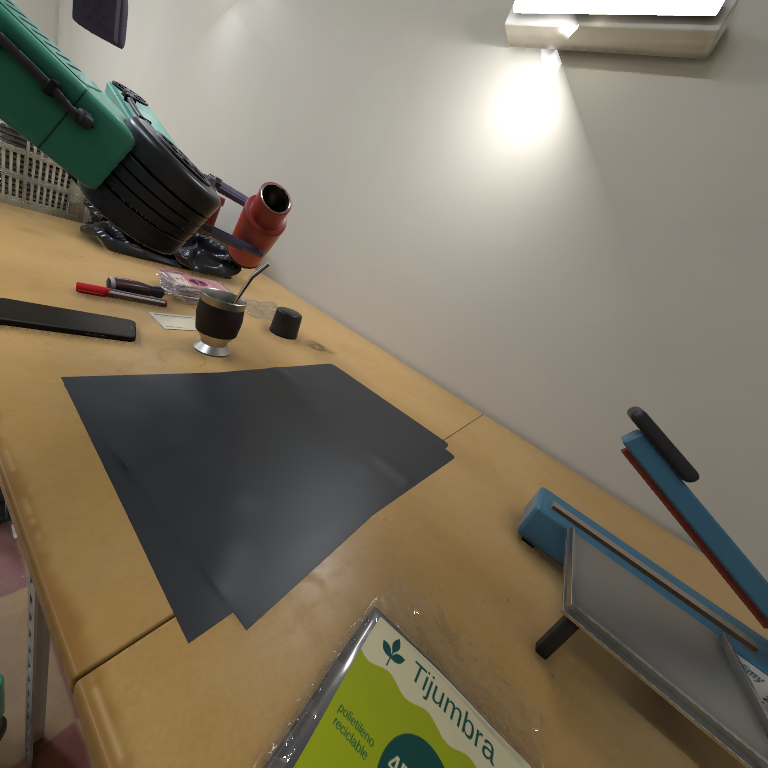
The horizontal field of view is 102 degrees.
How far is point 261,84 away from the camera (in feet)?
4.479

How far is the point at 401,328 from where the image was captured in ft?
3.594

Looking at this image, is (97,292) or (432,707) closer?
(432,707)

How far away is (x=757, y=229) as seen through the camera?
63.6cm

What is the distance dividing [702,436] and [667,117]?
2.389 feet

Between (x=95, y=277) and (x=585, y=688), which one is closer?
(x=585, y=688)

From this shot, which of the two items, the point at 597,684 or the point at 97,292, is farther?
the point at 97,292

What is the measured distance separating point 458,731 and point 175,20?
114.79 inches

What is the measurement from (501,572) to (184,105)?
2536 millimetres

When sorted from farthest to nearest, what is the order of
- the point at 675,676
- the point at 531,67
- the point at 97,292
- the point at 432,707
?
the point at 531,67 > the point at 97,292 > the point at 675,676 > the point at 432,707

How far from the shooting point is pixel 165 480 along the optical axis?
0.310 m

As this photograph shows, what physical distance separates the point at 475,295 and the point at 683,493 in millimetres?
710

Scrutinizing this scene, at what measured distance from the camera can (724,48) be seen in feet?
2.097

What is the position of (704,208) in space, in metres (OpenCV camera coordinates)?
(0.704, -0.385, 0.674)

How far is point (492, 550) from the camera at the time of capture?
0.422 meters

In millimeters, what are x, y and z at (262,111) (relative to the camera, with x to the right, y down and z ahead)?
(-545, -1222, 1376)

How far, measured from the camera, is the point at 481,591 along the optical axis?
353 millimetres

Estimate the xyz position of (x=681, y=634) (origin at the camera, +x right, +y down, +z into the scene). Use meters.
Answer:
(0.322, 0.271, 0.332)

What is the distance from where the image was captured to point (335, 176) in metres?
1.193

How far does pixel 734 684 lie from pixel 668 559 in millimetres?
393

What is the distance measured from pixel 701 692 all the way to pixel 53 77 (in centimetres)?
72.9

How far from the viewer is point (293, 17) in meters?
1.238

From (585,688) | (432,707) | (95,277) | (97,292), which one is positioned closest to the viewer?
(432,707)
